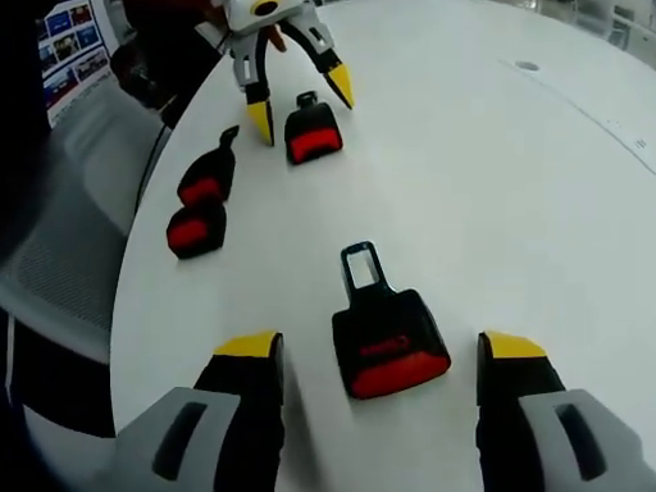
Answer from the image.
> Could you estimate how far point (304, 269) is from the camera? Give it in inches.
7.2 inches
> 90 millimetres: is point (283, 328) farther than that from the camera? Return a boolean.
true
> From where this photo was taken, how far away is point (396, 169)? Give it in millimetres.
209 millimetres
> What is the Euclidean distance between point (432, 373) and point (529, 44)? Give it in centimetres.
63.0 centimetres
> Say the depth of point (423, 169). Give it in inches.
7.9 inches
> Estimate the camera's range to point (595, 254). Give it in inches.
4.5 inches
